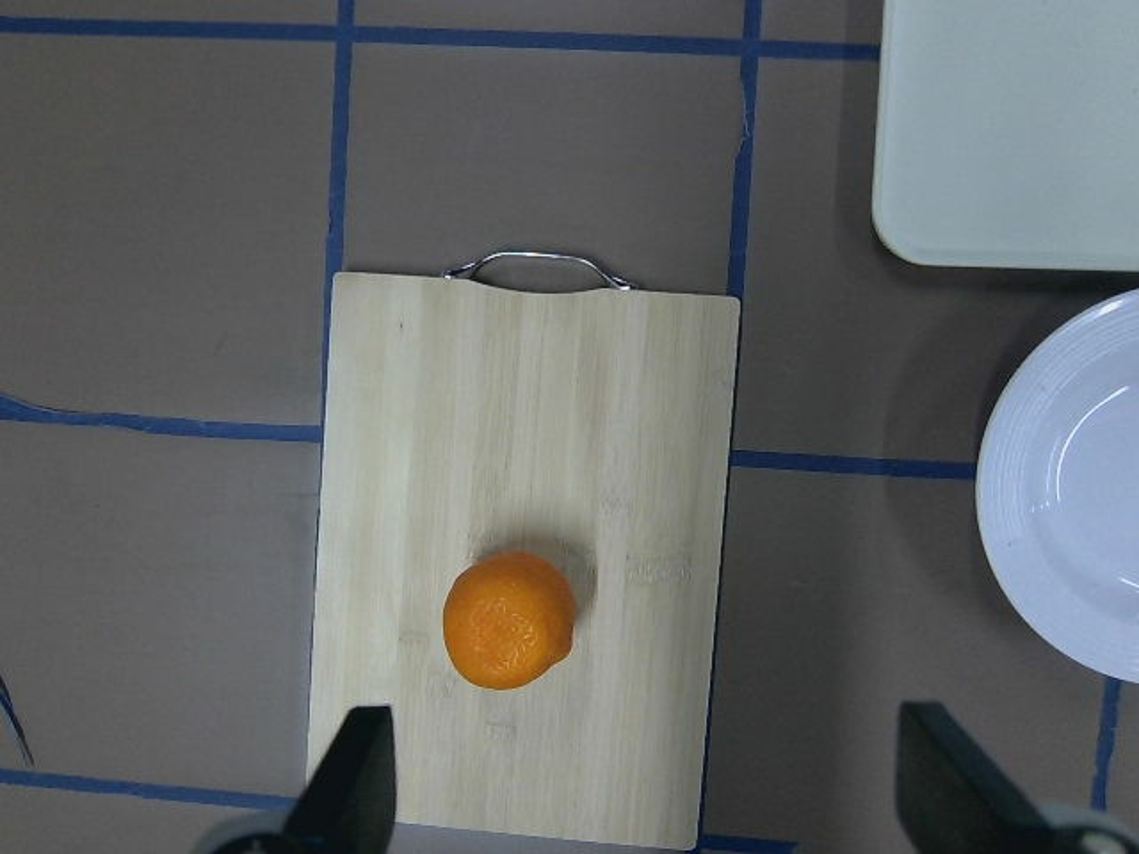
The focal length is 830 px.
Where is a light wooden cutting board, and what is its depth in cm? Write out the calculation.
Location: (556, 426)
Edge pixels: (318, 547), (718, 573)
Size in pixels = √((718 − 318)² + (573 − 547)²) = 401 px
Actual size ≈ 24.2 cm
Distance = focal length × actual size / size in pixels = 830 × 24.2 / 401 = 50.1 cm
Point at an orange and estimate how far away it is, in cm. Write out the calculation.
Location: (508, 609)
Edge pixels: (446, 641), (574, 598)
Size in pixels = √((574 − 446)² + (641 − 598)²) = 135 px
Actual size ≈ 7.3 cm
Distance = focal length × actual size / size in pixels = 830 × 7.3 / 135 = 44.9 cm
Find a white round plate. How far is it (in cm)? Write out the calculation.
Location: (1058, 470)
Edge pixels: (1058, 330), (1058, 648)
Size in pixels = 648 − 330 = 318 px
Actual size ≈ 17.6 cm
Distance = focal length × actual size / size in pixels = 830 × 17.6 / 318 = 45.9 cm
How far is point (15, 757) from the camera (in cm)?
53.1
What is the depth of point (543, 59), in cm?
48.8
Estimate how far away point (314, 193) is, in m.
0.50
